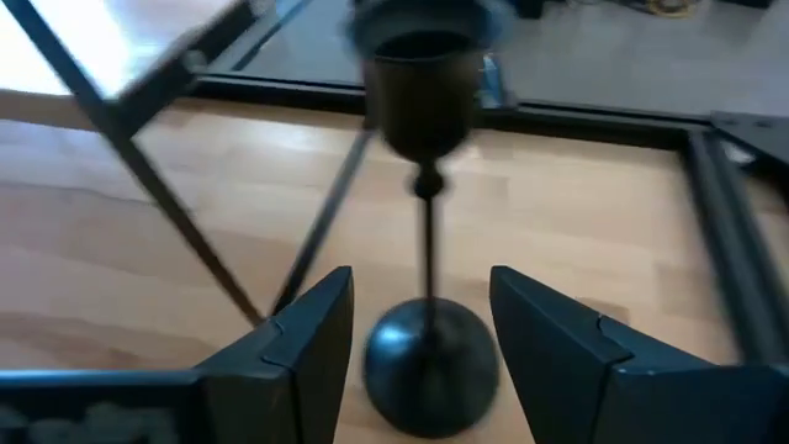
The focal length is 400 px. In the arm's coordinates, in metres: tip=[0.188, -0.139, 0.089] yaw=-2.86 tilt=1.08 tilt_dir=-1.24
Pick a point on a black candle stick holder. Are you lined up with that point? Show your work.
Black candle stick holder: pixel (423, 74)
Spot straight below the gripper: (438, 402)
Error right in the image ≈ 0.001 m
Error up in the image ≈ 0.011 m
Image right, in the arm's axes = (cos(yaw), sin(yaw)) = (cos(-2.86), sin(-2.86)) = (-0.961, -0.278)
Image up, in the arm's axes = (-sin(yaw), cos(yaw)) = (0.278, -0.961)
Move = error right * image right + error up * image up = 0.001 * (-0.961, -0.278) + 0.011 * (0.278, -0.961) = (0.002, -0.011) m
Target = tip + move = (0.188, -0.139) + (0.002, -0.011) = (0.190, -0.150) m
Distance to move = sqrt(0.002^2 + (-0.011)^2) = 0.011 m
Lined up (within 0.02 m)? 0.011 < 0.02, so yes
